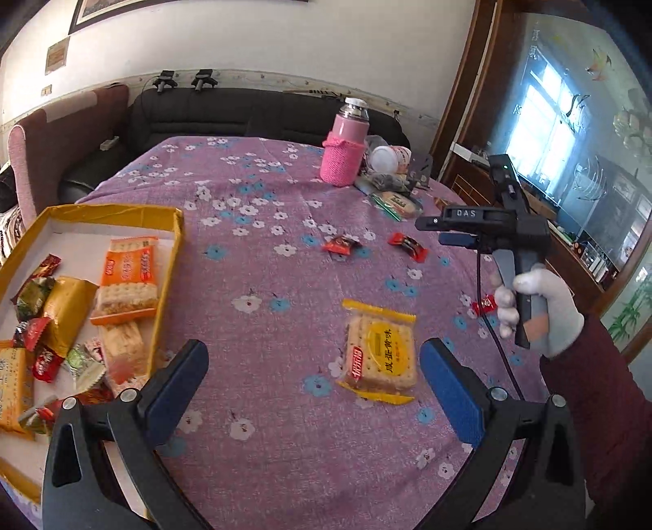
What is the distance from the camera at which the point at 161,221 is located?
0.851ft

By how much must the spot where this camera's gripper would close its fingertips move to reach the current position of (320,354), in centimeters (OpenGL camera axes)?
(0.7, -4.3, -8.5)

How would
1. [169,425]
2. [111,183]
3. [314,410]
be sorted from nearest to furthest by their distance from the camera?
[169,425] < [314,410] < [111,183]

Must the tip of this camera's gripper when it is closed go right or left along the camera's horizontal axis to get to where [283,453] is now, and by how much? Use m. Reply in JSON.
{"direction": "left", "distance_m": 0.021}

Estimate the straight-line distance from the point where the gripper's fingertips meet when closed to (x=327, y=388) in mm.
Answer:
90

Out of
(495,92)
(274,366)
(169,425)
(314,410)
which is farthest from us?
(495,92)

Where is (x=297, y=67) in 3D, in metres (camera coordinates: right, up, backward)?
(-0.102, 1.307, -1.256)

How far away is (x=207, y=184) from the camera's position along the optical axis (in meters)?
0.349

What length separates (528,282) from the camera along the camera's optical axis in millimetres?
174

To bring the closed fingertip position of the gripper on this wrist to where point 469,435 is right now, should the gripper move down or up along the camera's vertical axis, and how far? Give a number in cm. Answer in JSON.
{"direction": "down", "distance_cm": 2.1}

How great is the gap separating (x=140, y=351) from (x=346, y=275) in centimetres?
23.6

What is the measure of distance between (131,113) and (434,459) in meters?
1.884

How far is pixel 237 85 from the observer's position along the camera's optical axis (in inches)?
50.11

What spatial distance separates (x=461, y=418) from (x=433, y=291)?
0.280 meters

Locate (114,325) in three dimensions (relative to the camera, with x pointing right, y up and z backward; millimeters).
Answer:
(-165, -48, -156)

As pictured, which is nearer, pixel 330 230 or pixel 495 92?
pixel 330 230

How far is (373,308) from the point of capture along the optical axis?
273mm

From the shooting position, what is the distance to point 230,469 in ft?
0.404

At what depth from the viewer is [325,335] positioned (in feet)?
0.762

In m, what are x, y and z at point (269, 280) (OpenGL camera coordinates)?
(-0.048, -0.014, -0.268)

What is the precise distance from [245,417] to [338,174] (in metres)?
0.452

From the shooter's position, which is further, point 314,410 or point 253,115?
point 253,115

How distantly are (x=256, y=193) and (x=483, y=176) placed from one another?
121.6 cm

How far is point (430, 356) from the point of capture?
97 mm

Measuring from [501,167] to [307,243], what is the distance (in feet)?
0.856

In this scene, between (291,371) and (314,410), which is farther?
(291,371)

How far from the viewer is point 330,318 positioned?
249 mm
